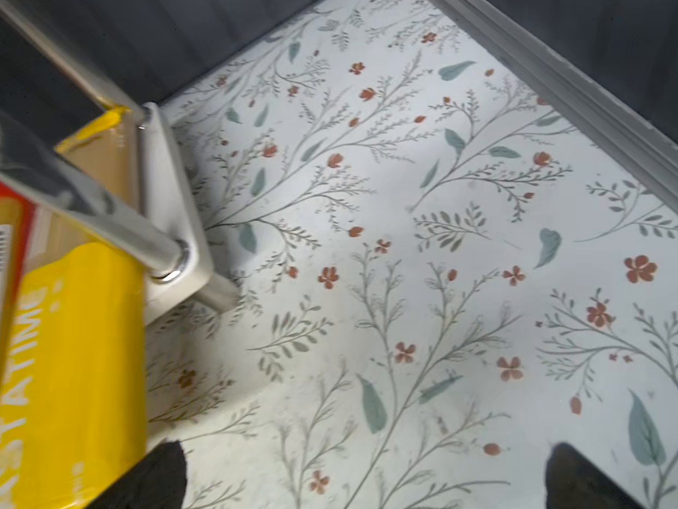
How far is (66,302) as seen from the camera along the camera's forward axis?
0.224 metres

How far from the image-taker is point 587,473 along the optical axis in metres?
0.074

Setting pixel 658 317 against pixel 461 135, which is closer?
pixel 658 317

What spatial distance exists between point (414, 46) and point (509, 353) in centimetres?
28.4

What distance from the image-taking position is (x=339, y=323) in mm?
257

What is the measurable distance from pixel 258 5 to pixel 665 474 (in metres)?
0.552

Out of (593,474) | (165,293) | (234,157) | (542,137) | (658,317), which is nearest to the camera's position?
(593,474)

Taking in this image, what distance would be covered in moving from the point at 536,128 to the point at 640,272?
12.1cm

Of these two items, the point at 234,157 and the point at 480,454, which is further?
the point at 234,157

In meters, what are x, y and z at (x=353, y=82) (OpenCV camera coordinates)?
(0.015, -0.159, 0.361)

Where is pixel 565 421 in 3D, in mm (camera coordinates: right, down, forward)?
(120, 82, 185)

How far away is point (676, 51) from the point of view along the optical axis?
22.9 centimetres

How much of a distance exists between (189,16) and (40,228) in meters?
0.308

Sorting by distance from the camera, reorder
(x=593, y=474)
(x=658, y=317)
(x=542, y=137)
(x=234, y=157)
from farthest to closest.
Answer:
(x=234, y=157), (x=542, y=137), (x=658, y=317), (x=593, y=474)

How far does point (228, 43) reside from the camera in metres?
0.485

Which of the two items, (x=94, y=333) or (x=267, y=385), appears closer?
(x=94, y=333)

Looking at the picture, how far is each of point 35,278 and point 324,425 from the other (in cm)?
20.0

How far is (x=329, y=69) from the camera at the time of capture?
1.255ft

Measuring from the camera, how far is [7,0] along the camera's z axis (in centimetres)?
25.0

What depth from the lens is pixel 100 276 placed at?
0.230 m

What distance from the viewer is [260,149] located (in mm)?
367

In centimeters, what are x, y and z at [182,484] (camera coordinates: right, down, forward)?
(-4.0, 5.5, 9.7)

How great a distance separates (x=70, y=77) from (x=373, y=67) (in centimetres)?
25.0
